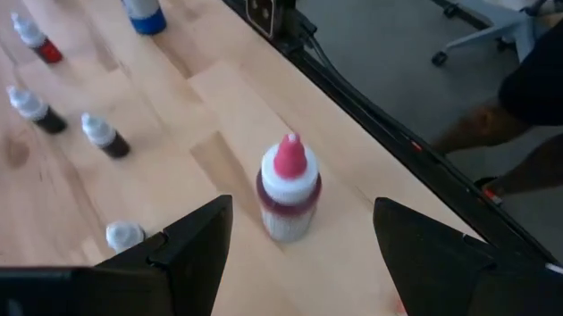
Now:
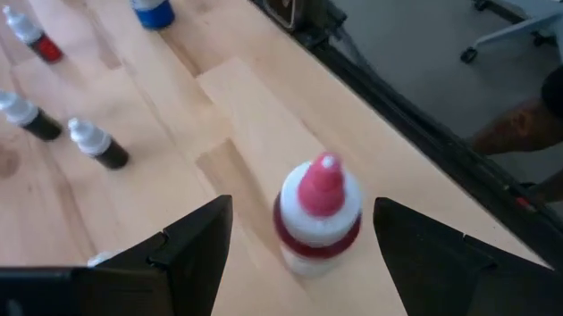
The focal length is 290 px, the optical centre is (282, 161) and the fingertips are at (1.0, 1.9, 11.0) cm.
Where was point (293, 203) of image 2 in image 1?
[270, 171]
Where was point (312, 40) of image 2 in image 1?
[288, 47]
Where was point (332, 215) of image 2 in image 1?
[298, 178]
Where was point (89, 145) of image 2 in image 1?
[99, 136]
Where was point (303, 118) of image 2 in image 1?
[281, 114]
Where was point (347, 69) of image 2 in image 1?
[318, 71]
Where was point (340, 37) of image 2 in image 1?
[311, 45]
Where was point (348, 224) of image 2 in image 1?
[311, 184]
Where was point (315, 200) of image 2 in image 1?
[285, 167]
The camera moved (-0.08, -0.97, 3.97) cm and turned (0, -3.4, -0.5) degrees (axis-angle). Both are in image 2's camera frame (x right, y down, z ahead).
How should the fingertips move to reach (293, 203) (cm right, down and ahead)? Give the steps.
Match in image 1: (270, 171)
Lens distortion: small
Without the rotation = (270, 171) rotated by (0, 3.4, 0.5) degrees = (287, 171)
Disparity in y = 171 - 203 = -32 px
Pixels from centre = 171 - 161 = 10 px
Depth = (focal length · move down - pixels from centre · move ahead) / disparity = (290 · (-0.97) - 10 · 3.97) / (-32) = (-281.3 - 39.7) / (-32) = -321 / (-32) = 10.0 cm
Right of the camera = (x - centre x) · depth / focal length = (293 - 282) · 10.0 / 290 = 0.4 cm
Down from the camera = (y - centre y) · depth / focal length = (203 - 161) · 10.0 / 290 = 1.4 cm
From the fingertips = (right, down, depth) - fingertips = (0.4, 1.4, 10.0) - (1.0, 1.9, 11.0) = (-0.6, -0.5, -1.0) cm
Would the fingertips close on that exact spot? yes
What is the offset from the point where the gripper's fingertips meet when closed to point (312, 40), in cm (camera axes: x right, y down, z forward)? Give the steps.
Match in image 1: (288, 47)
Lens distortion: small
Without the rotation = (288, 47) rotated by (0, 3.4, 0.5) degrees = (306, 47)
Disparity in y = 47 - 40 = 7 px, too small to triangulate
Depth by eye ≈ 25.2 cm
Right of the camera = (x - centre x) · depth / focal length = (312 - 282) · 25.2 / 290 = 2.6 cm
Down from the camera = (y - centre y) · depth / focal length = (40 - 161) · 25.2 / 290 = -10.5 cm
From the fingertips = (right, down, depth) - fingertips = (2.6, -10.5, 25.2) - (1.0, 1.9, 11.0) = (1.6, -12.4, 14.2) cm
Would the fingertips close on that exact spot? no
